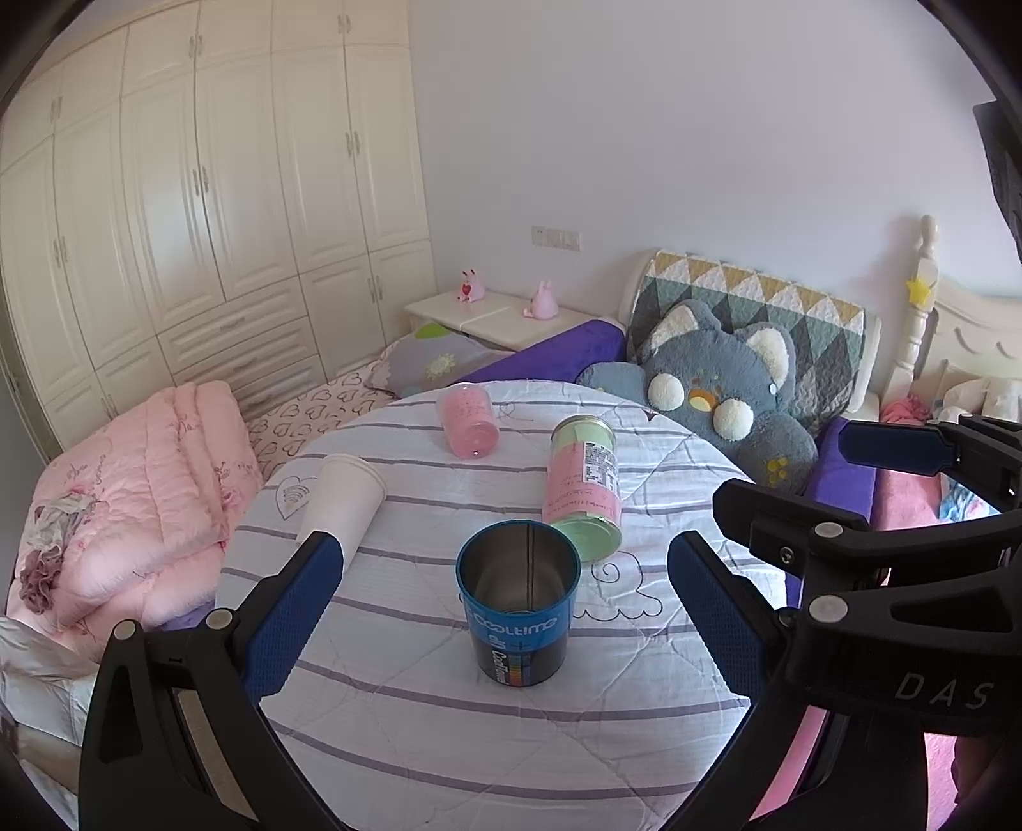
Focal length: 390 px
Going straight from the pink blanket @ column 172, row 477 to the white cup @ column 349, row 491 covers 0.761 metres.
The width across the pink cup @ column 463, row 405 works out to 0.057 metres.
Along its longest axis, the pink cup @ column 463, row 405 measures 0.086 metres.
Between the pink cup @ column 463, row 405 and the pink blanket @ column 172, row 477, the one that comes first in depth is the pink cup.
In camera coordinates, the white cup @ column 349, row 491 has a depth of 0.329 metres.
